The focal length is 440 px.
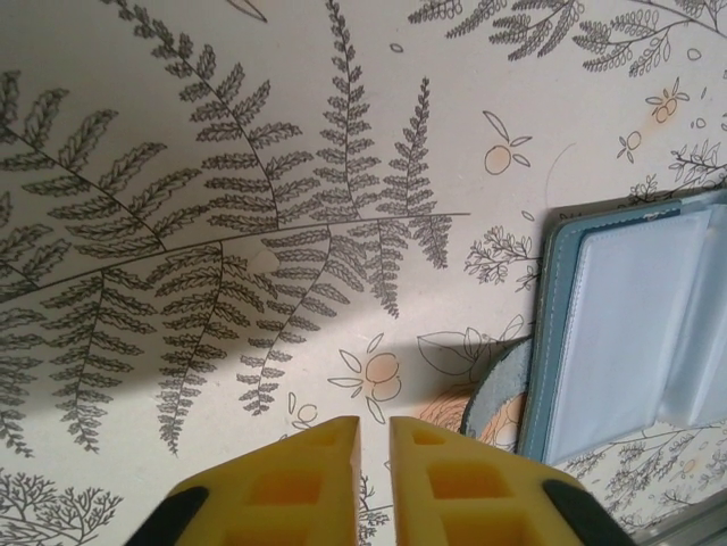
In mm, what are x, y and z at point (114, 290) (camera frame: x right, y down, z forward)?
(-54, 4, 93)

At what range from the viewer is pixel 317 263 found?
4.32 inches

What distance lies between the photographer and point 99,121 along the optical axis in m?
0.082

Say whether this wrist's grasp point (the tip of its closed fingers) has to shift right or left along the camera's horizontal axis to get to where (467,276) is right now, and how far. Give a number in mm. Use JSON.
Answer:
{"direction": "right", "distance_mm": 28}

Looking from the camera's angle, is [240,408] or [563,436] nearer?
[240,408]

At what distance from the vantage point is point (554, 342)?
146 mm

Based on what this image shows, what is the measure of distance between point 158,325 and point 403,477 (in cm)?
6.5

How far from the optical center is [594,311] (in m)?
0.146

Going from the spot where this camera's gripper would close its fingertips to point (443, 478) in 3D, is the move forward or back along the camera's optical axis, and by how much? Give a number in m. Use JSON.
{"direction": "back", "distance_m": 0.025}

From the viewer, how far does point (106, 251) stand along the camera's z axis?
0.090 m

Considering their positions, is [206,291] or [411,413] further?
[411,413]

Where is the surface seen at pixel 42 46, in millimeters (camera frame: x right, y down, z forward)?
(-56, -39, 75)

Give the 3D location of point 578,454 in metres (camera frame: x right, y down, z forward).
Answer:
(0.085, 0.072, 0.176)

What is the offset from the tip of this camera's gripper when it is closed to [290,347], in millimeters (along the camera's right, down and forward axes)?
(-22, -15, 21)

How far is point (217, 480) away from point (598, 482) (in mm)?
202

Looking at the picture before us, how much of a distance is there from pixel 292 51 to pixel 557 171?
0.271 ft

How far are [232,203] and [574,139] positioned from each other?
9.8 cm

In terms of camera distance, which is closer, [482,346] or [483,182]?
[483,182]

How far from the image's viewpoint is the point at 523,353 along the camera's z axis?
14.8 cm

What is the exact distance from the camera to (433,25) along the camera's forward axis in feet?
0.329

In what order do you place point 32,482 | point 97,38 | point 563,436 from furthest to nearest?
point 563,436 → point 32,482 → point 97,38

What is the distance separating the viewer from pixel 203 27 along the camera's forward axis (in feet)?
0.273

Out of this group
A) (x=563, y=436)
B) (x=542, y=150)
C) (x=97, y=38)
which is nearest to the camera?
(x=97, y=38)

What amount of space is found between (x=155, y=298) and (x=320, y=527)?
0.211 feet

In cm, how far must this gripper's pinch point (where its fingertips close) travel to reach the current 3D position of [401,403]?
4.5

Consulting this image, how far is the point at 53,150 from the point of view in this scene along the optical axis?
0.265ft

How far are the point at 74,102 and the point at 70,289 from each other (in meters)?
0.037
